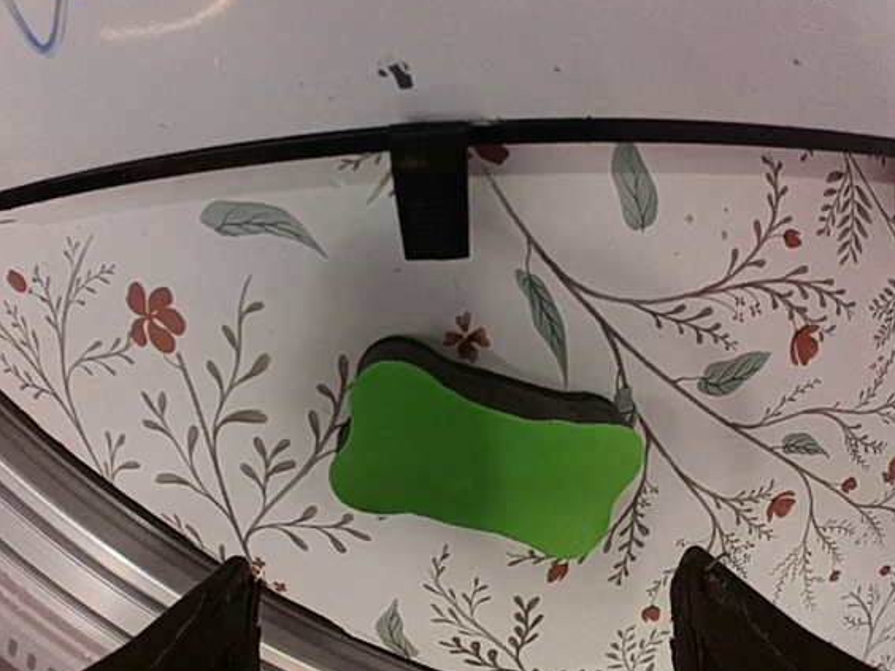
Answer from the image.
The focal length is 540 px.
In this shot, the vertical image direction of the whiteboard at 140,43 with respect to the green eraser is up.
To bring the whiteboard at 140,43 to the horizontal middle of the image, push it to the right.
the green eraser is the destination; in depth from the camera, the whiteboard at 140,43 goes farther
